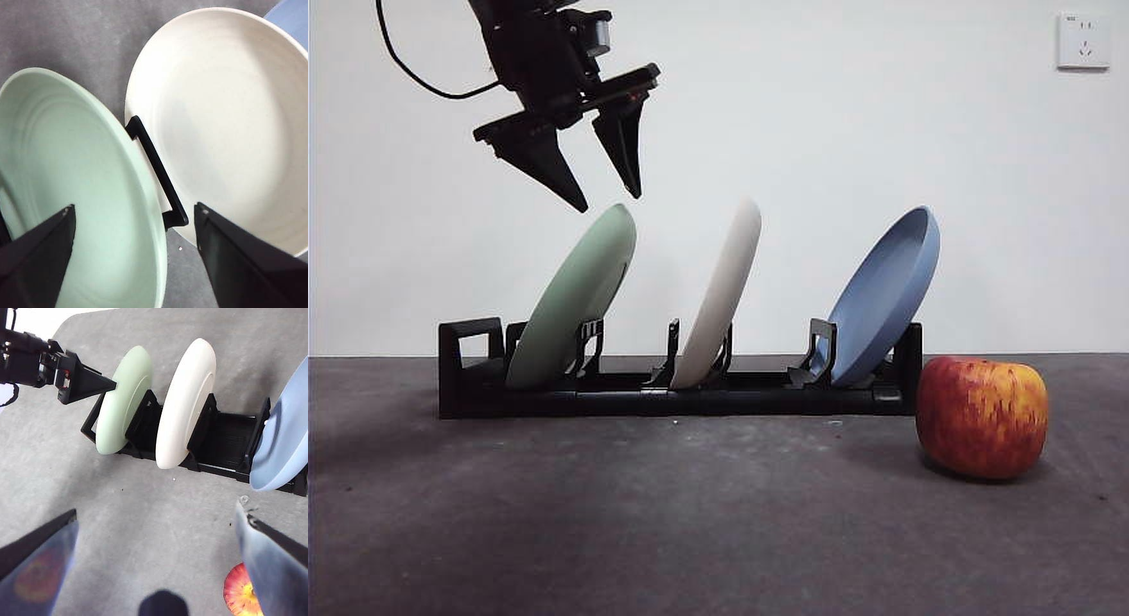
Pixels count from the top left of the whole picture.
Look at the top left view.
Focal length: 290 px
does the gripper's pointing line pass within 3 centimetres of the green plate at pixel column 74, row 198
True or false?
false
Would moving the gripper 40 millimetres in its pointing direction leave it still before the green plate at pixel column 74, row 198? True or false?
true
